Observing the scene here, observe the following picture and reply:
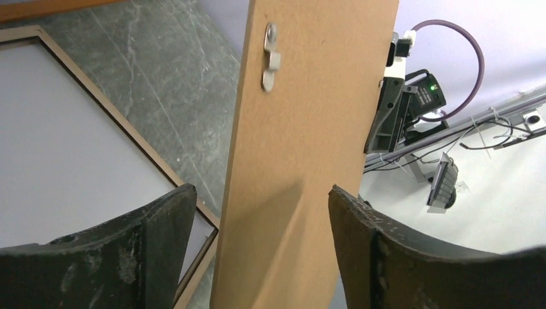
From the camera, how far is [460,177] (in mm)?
1241

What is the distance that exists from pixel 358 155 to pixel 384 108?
0.090 m

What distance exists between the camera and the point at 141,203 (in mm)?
435

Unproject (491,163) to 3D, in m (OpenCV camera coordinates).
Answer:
(0.926, 0.031, 1.160)

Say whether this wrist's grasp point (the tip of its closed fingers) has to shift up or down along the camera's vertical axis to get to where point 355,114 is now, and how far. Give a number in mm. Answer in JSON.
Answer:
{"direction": "up", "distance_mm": 56}

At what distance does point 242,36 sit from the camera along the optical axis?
89.6 centimetres

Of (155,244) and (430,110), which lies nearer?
(155,244)

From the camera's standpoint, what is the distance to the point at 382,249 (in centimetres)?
7.7

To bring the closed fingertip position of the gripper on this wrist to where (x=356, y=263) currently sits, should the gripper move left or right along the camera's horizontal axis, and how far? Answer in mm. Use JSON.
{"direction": "right", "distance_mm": 37}

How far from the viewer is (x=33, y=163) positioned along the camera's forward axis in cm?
34.5

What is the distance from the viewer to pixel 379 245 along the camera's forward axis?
7.9 cm

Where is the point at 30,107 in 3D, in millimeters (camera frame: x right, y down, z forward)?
(-324, -66, 368)

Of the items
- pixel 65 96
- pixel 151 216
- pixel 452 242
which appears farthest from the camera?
pixel 452 242

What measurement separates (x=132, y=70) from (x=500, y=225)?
5.562ft

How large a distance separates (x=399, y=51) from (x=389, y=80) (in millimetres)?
43

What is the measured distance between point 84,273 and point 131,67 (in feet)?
1.817

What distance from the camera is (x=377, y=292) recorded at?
81 mm

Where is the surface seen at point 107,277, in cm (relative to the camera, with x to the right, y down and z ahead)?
(-4.2, 3.1, 7.0)

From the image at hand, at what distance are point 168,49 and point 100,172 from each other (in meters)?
0.349

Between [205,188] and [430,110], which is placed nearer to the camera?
[430,110]

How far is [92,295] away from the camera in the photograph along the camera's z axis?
0.064 metres

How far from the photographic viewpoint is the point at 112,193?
1.335 ft

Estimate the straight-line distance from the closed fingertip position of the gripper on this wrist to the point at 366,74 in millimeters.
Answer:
171

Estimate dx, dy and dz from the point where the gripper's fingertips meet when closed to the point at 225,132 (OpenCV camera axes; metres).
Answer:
(-0.108, -0.076, 0.521)

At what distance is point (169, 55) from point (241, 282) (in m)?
0.615

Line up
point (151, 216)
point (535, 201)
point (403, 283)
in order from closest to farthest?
1. point (403, 283)
2. point (151, 216)
3. point (535, 201)

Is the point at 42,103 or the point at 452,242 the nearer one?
the point at 42,103
